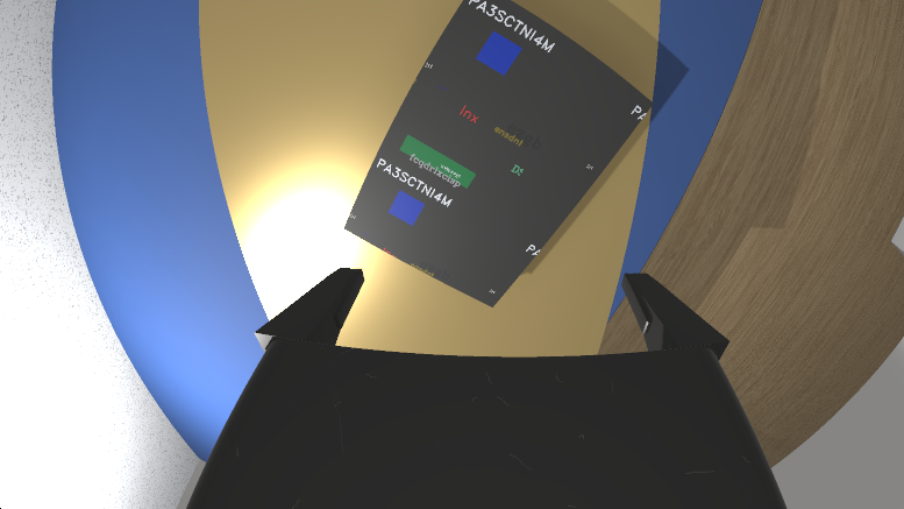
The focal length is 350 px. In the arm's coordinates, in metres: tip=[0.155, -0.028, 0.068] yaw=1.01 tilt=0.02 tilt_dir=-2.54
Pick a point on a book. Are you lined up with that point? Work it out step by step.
Book: pixel (492, 147)
Where the gripper would land: (498, 172)
Gap right in the picture ≈ -0.004 m
Gap up in the picture ≈ 0.018 m
Picture right, in the arm's axes = (cos(yaw), sin(yaw)) = (cos(1.01), sin(1.01)) = (0.532, 0.847)
Picture up, in the arm's axes = (-sin(yaw), cos(yaw)) = (-0.847, 0.532)
Move = gap right × picture right + gap up × picture up = -0.004 × (0.532, 0.847) + 0.018 × (-0.847, 0.532) = (-0.017, 0.006) m
New position = tip + move = (0.155, -0.028) + (-0.017, 0.006) = (0.138, -0.022) m
Length of the move = √((-0.017)² + 0.006²) = 0.018 m
Lined up (within 0.02 m)? 0.018 < 0.02, so yes
